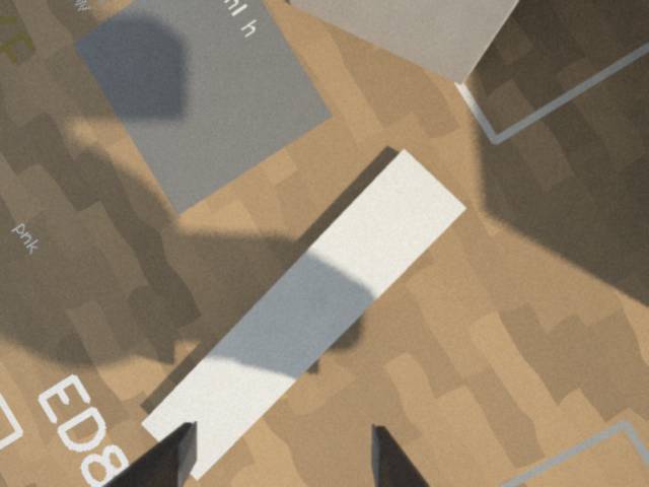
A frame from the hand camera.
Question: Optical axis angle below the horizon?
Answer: About 84°.

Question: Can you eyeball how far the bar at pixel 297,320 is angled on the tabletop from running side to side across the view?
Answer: About 46°.

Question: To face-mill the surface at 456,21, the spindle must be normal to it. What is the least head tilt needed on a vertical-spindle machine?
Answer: About 90°.

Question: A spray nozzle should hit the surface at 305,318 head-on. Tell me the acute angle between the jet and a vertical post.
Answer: About 0°.

